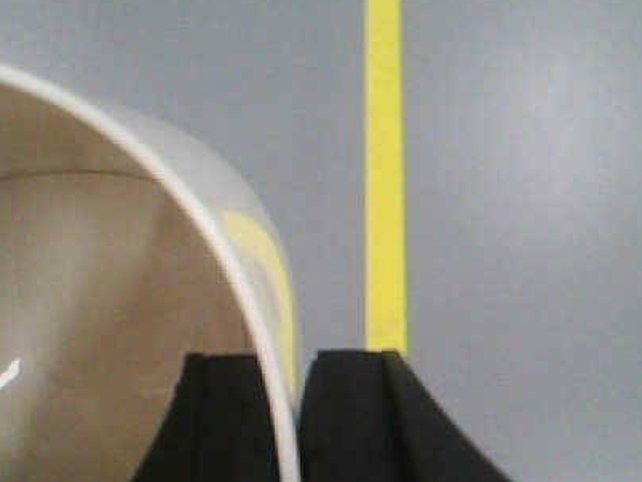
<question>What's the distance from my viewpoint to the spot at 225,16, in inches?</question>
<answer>Relative to the camera, the spot at 225,16 sits at a depth of 52.7 in.</answer>
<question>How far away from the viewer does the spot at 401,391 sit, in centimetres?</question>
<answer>The spot at 401,391 sits 10.2 cm from the camera.</answer>
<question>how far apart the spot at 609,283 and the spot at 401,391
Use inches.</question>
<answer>Going straight from the spot at 609,283 to the spot at 401,391 covers 41.9 in.</answer>
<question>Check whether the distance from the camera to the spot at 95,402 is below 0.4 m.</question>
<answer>yes</answer>
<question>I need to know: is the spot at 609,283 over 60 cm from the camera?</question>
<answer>yes</answer>
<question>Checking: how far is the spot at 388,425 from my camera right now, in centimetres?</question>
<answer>From the viewpoint of this photo, the spot at 388,425 is 9.8 cm away.</answer>
